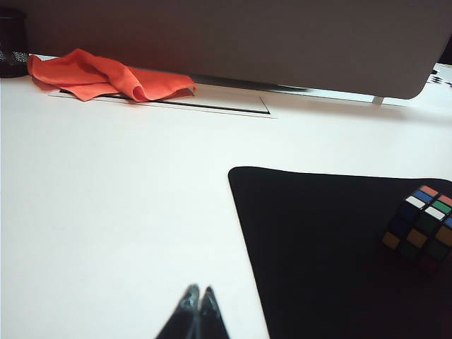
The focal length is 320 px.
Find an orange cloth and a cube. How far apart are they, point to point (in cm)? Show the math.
Orange cloth: pixel (106, 75), depth ≈ 59.0 cm
Cube: pixel (421, 228), depth ≈ 31.0 cm
Difference in the image plane ≈ 47.2 cm
Depth difference = 59.0 − 31.0 = 28.0 cm
Straight-line distance = √(difference in the image plane² + depth difference²) = √(47.2² + 28.0²) = 54.9 cm
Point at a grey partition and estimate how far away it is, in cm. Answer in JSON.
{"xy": [247, 39], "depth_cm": 65.5}
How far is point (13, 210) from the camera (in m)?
0.301
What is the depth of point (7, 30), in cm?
52.3
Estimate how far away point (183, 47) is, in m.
0.649
